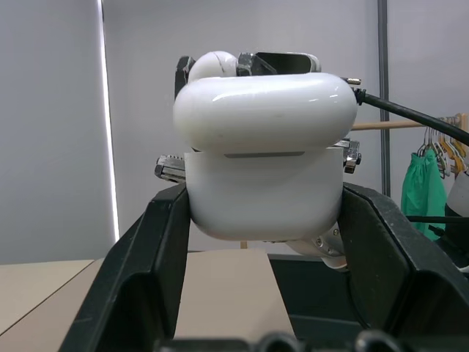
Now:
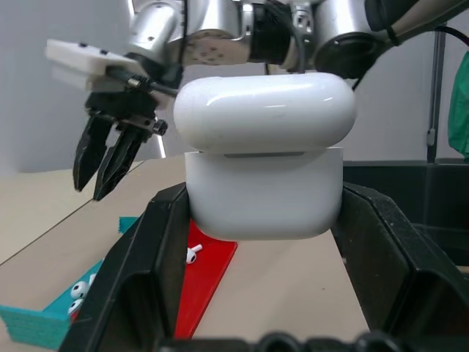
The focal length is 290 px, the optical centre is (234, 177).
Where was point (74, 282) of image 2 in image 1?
out of view
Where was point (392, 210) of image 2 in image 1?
on the gripper
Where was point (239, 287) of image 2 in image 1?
out of view
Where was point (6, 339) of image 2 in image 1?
out of view
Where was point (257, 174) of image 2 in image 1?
moved
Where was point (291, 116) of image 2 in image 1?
moved
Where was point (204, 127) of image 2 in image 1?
moved
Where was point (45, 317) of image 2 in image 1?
out of view
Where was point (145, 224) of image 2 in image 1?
on the gripper
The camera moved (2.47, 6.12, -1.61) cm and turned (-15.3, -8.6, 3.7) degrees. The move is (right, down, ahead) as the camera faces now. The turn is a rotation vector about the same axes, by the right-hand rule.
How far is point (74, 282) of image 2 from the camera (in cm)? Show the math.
Same point in image 1: out of view, so can't triangulate
Depth ≈ 27.9 cm
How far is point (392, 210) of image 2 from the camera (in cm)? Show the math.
Same point in image 1: it moves with the camera, so can't triangulate
Depth ≈ 7.0 cm
